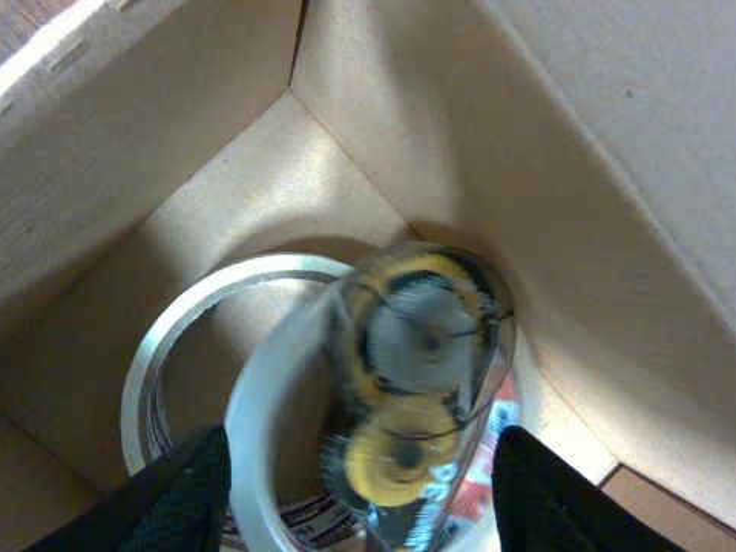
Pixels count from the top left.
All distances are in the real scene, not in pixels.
measured distance pixel <701, 220> to pixel <417, 523> ... 9.2 cm
distance between pixel <186, 239> and pixel <678, 213> ... 12.8 cm
sensor-to-pixel <370, 459> distance ... 11.5 cm
depth of pixel <727, 247> ... 7.8 cm
proximity winner pixel <417, 523> vs pixel <678, 213> ... pixel <678, 213>
pixel <186, 239> depth value ... 15.1 cm
